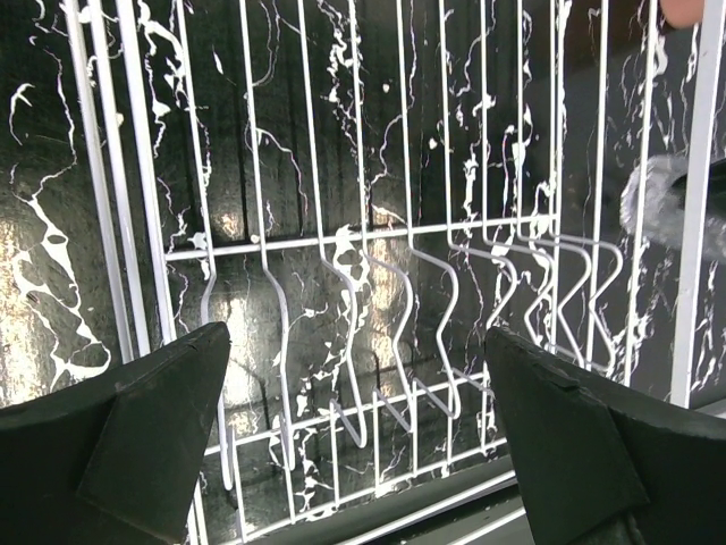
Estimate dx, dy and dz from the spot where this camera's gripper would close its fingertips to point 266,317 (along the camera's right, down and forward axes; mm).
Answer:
(-58, 5, 117)

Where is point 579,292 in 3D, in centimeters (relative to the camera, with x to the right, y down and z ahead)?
(19.1, 1.4, 39.1)

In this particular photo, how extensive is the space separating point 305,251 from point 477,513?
10.72 inches

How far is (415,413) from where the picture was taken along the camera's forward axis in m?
0.324

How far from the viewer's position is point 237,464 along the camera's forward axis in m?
0.271

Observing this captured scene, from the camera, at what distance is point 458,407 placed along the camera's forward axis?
0.339 meters

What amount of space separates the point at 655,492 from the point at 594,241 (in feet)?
1.209

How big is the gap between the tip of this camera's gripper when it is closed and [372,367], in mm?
163

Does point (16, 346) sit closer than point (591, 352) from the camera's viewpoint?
Yes

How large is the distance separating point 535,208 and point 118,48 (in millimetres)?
298

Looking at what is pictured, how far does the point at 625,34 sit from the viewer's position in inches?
14.56

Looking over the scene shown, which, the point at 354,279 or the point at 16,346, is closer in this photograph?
the point at 16,346

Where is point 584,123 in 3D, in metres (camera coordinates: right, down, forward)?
(0.182, -0.127, 0.364)

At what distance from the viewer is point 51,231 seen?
0.212 m

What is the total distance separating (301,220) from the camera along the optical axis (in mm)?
267

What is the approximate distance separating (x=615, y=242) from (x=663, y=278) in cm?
9.2

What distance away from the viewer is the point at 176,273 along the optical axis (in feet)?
0.788

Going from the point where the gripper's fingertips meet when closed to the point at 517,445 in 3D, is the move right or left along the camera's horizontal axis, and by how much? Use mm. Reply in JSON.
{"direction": "right", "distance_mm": 43}

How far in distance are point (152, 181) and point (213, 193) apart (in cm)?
3.1

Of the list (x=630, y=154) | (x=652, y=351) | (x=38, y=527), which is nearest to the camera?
(x=38, y=527)

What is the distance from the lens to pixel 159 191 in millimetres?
230

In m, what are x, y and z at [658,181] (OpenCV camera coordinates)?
(0.265, -0.086, 0.395)

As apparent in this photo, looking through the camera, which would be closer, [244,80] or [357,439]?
[244,80]

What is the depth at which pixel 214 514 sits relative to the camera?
0.270m

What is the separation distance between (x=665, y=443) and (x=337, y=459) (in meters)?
0.270

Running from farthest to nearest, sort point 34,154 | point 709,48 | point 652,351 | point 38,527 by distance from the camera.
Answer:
1. point 652,351
2. point 709,48
3. point 34,154
4. point 38,527

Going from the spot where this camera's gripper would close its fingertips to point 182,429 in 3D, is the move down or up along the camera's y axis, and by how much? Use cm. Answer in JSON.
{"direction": "down", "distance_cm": 1.9}
